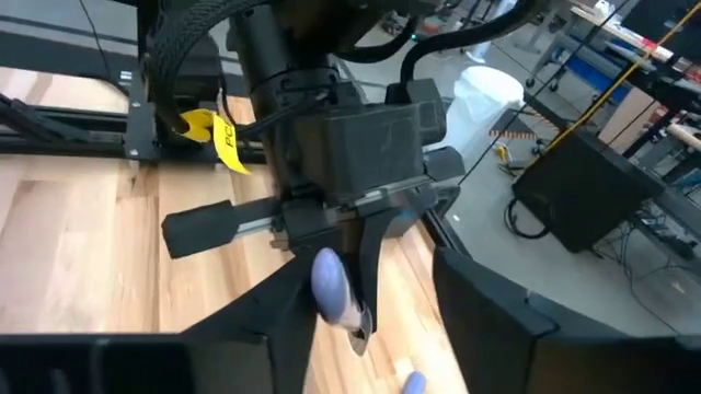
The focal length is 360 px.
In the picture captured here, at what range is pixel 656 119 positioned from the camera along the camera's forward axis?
244.5 cm

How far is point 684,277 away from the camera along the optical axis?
2462mm

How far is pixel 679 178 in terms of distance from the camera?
2.193m

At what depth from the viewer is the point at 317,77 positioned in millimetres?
198

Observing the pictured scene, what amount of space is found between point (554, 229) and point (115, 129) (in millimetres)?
2391

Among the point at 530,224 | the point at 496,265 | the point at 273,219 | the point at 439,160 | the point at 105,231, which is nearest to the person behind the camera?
the point at 273,219

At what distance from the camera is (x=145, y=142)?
464mm

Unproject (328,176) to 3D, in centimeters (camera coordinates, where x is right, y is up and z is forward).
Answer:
(-0.9, 0.9, 15.1)

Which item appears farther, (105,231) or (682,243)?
(682,243)

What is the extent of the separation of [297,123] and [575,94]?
485.1 cm

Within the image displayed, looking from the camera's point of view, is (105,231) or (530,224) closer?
(105,231)

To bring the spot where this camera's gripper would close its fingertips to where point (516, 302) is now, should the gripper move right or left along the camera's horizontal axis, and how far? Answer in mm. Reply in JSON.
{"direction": "right", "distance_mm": 23}

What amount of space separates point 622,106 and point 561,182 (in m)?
1.264

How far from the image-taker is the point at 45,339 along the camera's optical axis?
0.112 ft

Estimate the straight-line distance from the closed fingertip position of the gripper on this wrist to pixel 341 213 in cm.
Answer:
9.5

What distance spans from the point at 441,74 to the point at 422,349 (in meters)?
3.651

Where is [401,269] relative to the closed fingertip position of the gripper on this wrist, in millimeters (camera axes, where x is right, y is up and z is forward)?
(64, -81, 392)

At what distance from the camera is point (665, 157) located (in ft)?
7.351

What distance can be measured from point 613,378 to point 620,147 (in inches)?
133.39

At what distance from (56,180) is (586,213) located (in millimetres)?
2406

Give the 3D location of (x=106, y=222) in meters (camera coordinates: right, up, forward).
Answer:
(-0.270, -0.026, 0.393)

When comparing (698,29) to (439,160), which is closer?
(439,160)

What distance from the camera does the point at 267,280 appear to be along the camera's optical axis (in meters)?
0.079

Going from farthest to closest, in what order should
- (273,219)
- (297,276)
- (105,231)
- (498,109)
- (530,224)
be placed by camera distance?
(530,224) → (498,109) → (105,231) → (273,219) → (297,276)

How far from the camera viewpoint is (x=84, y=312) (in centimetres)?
32.4

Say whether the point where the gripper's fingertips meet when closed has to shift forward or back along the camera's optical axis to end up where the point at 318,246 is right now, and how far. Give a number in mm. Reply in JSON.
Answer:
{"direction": "forward", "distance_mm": 86}

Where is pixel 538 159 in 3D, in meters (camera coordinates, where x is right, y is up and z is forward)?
(1.198, 0.252, 2.222)
